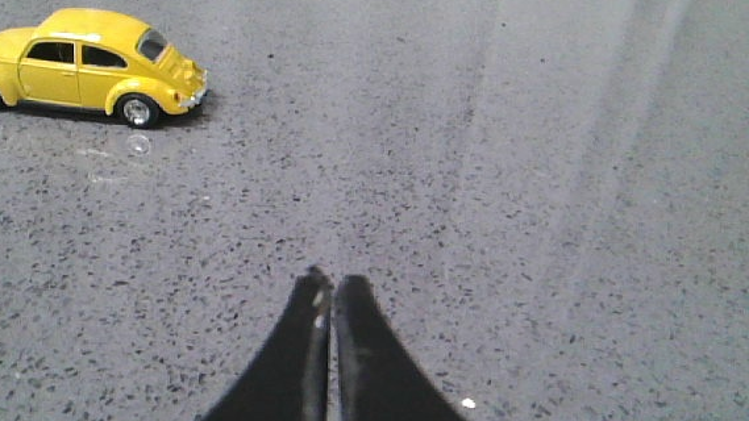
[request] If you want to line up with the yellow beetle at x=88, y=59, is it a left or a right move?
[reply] Left!
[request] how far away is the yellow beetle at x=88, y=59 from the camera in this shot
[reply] Maybe 28.0 centimetres.
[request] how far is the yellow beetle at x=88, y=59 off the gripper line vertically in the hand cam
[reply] Target offset 0.7 centimetres up.
